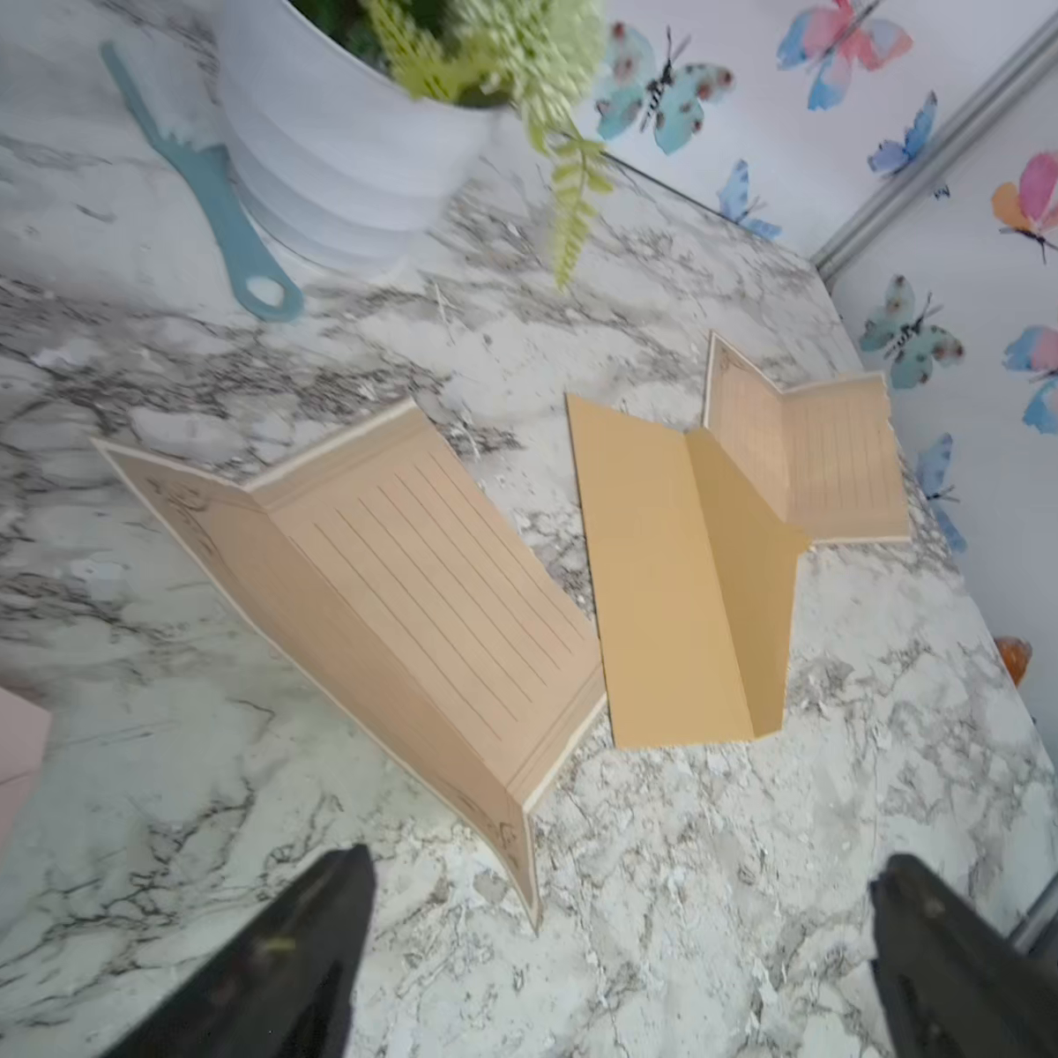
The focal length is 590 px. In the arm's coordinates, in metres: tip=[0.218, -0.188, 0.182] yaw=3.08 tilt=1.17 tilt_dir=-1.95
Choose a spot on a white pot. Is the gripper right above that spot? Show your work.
White pot: at (350, 160)
Going straight down, the gripper lands at: (330, 927)
Error right in the image ~ -0.081 m, ignoring height (the point only appears right of the landing spot because of the viewpoint)
Error up in the image ~ 0.267 m
Image right, in the arm's axes = (cos(yaw), sin(yaw)) = (cos(3.08), sin(3.08)) = (-0.998, 0.062)
Image up, in the arm's axes = (-sin(yaw), cos(yaw)) = (-0.062, -0.998)
Move = error right * image right + error up * image up = -0.081 * (-0.998, 0.062) + 0.267 * (-0.062, -0.998) = (0.064, -0.271) m
Target = tip + move = (0.218, -0.188) + (0.064, -0.271) = (0.282, -0.459) m
Length of the move = sqrt(0.064**2 + (-0.271)**2) = 0.278 m
Lined up (within 0.02 m)? 0.278 >= 0.02, so no
